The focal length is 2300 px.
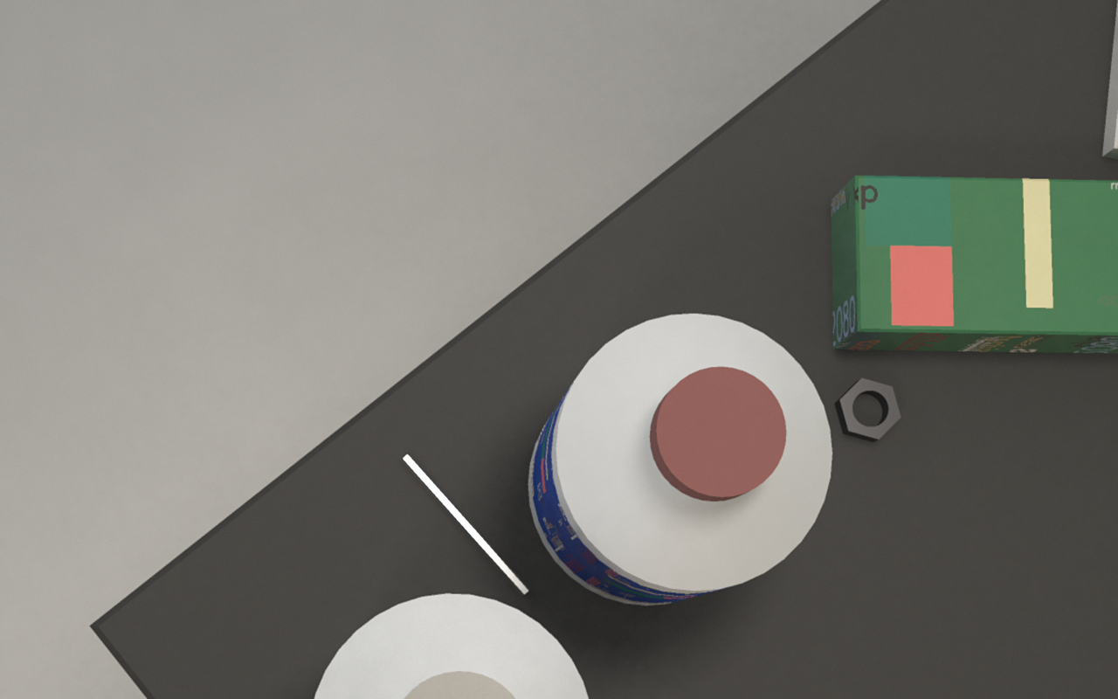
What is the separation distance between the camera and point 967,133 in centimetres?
69.1

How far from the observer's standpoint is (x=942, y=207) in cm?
64.9

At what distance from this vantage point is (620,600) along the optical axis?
65.6cm

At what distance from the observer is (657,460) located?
0.533 m

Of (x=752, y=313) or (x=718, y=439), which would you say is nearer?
(x=718, y=439)

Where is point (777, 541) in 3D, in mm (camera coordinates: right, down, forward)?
(53, 47, 561)

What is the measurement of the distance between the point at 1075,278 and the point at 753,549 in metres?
0.151

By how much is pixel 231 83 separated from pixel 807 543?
1.005 meters

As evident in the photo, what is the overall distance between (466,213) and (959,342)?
955 millimetres

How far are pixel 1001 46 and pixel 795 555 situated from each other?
167 millimetres

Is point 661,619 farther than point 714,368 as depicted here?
Yes

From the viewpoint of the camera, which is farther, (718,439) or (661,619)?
(661,619)

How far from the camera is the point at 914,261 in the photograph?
25.45 inches

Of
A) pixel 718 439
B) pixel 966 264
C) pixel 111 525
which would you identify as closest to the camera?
pixel 718 439

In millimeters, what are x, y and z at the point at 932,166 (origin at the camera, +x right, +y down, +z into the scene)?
(112, -55, 688)

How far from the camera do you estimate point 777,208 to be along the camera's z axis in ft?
2.239

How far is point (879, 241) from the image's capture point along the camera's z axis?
64.7 cm

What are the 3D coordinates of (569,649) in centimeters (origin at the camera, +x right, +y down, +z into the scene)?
(0.3, 8.6, 65.8)

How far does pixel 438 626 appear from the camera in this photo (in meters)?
0.532

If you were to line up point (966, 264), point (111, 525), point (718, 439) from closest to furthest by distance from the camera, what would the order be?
point (718, 439) → point (966, 264) → point (111, 525)

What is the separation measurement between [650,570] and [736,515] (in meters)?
0.028

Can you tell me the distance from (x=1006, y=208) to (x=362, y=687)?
9.53 inches

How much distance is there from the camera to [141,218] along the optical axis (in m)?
1.578
